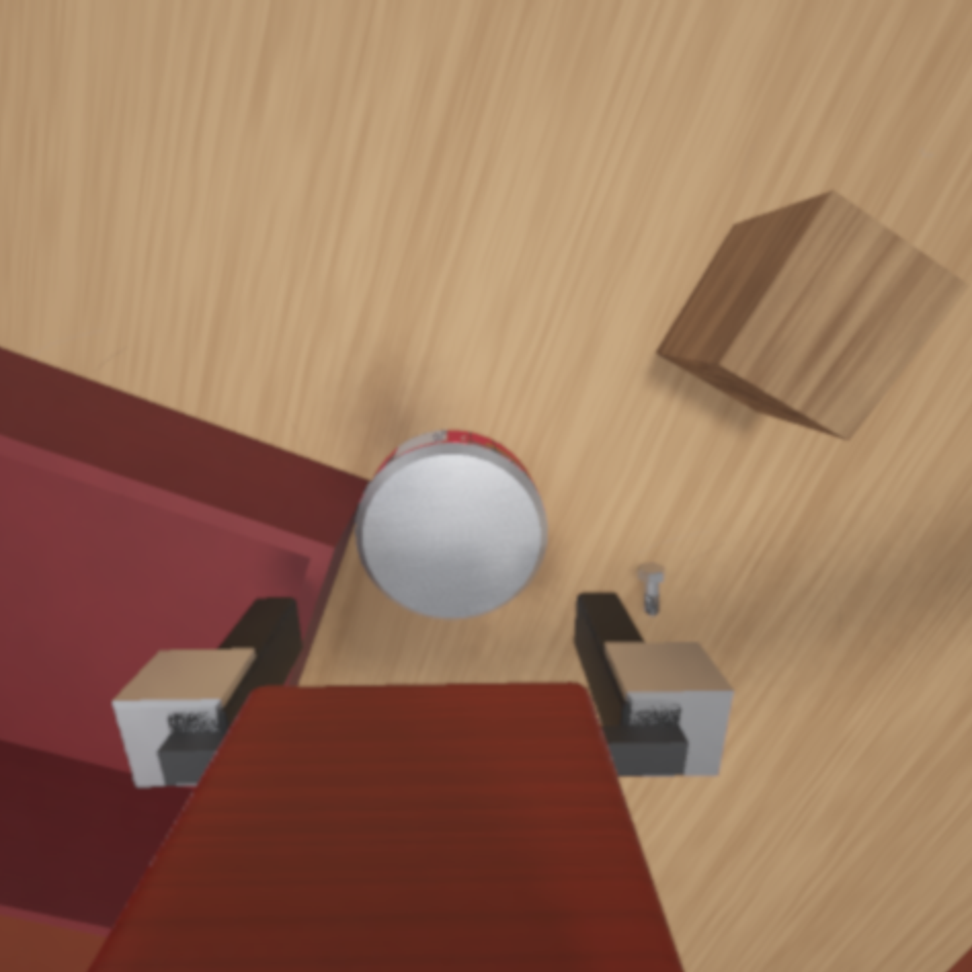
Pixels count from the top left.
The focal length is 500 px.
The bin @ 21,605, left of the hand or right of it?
left
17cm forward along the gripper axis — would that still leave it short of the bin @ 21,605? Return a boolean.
false
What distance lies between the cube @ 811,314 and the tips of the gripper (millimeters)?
159mm
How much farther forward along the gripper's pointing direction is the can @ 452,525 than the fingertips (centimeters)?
6.5cm
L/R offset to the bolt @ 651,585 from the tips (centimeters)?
right: 10.3cm
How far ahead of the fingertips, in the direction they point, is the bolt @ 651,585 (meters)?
0.092m
